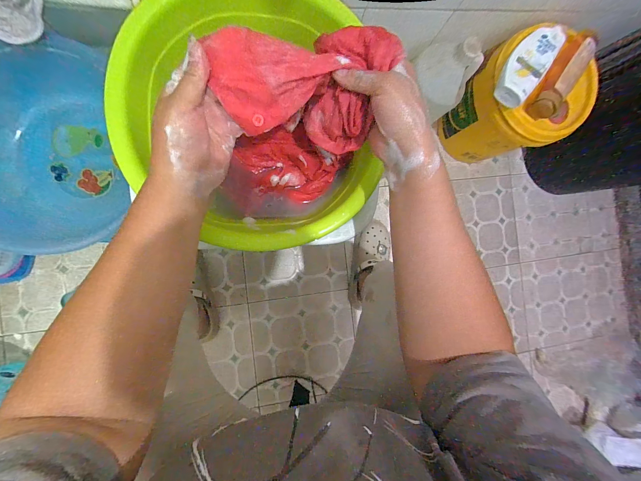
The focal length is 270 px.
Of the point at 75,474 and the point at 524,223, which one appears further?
the point at 524,223

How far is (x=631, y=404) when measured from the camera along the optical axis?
0.897 meters

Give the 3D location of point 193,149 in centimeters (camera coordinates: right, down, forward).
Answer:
(-11.4, -8.1, 24.4)

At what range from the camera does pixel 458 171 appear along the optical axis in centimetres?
86.0

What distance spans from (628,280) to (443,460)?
1.264 meters

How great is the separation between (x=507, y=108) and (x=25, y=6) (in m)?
0.837

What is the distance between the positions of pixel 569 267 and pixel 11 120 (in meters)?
1.463

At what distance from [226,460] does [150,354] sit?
4.60 inches

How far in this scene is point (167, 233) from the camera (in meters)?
0.253

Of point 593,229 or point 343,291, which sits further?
point 593,229

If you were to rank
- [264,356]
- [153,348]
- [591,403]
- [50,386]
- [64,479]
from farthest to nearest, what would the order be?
[591,403] > [264,356] > [153,348] > [50,386] > [64,479]

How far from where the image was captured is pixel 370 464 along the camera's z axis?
0.728 feet

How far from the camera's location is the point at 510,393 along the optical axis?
0.215m

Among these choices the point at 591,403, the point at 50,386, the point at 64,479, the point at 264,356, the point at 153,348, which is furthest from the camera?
the point at 591,403

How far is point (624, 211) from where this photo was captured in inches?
35.78

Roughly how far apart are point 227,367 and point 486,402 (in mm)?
711

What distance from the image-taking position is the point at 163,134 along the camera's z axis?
9.13 inches

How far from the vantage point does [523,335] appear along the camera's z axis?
0.928 meters

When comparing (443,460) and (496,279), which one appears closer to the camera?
(443,460)

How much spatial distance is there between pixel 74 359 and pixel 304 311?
0.627 metres

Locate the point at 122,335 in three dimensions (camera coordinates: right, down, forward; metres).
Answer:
(-0.168, 0.080, 0.231)

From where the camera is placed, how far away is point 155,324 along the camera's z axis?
257mm

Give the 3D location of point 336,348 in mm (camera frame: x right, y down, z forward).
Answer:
(47, 325, 818)
